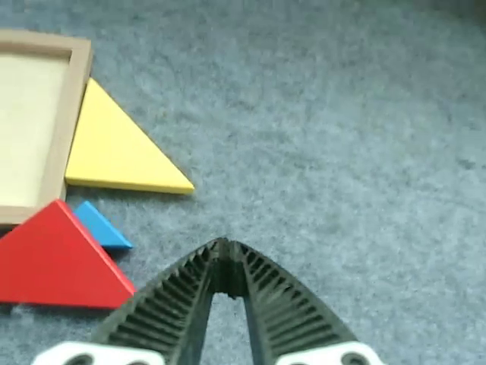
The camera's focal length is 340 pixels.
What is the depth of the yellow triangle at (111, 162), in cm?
18.5
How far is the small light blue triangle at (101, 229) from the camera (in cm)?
17.3
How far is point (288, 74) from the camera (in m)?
0.26
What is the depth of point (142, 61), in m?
0.23
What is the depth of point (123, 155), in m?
0.19
